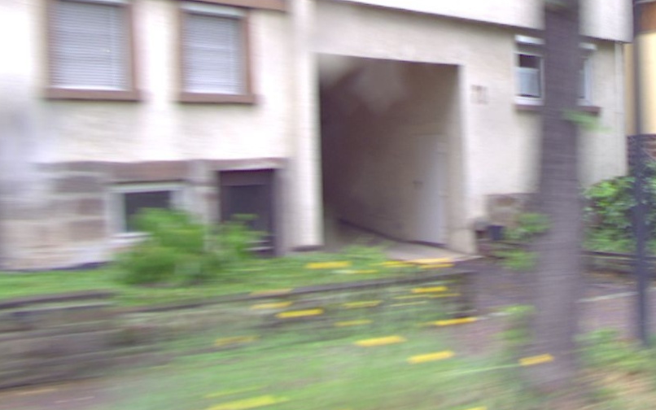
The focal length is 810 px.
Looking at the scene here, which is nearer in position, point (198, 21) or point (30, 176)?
point (30, 176)

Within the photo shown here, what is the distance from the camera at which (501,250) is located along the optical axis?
12.9 m

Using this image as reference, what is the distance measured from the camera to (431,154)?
14.3 m

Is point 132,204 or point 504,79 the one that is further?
point 504,79

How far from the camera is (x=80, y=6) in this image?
379 inches

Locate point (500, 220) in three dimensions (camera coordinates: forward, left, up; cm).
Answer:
(1316, -287, -26)

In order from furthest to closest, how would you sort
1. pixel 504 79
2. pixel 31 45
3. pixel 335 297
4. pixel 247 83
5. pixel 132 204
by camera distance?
pixel 504 79 > pixel 247 83 > pixel 132 204 > pixel 31 45 > pixel 335 297

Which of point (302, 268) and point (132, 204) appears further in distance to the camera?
point (132, 204)

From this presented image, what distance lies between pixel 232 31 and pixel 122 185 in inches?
97.5

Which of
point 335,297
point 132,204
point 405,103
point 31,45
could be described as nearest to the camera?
point 335,297

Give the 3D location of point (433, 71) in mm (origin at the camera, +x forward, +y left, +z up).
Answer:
(14139, -1877, 2281)

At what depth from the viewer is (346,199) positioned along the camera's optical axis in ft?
56.5

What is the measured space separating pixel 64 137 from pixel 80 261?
1.36 metres

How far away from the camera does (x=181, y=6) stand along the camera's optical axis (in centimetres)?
1019

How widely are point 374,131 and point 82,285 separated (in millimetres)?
9609

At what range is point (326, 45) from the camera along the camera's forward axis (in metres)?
11.6

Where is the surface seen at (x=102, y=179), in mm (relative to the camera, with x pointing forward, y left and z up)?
(9662, 2566, 288)

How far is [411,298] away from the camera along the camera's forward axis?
7.66 m

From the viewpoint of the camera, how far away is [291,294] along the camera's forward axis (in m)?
6.93

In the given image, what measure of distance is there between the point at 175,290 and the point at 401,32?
7064 mm

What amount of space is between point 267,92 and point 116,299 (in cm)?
514

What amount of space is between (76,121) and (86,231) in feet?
3.95

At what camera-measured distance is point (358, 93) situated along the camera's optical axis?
1654 cm
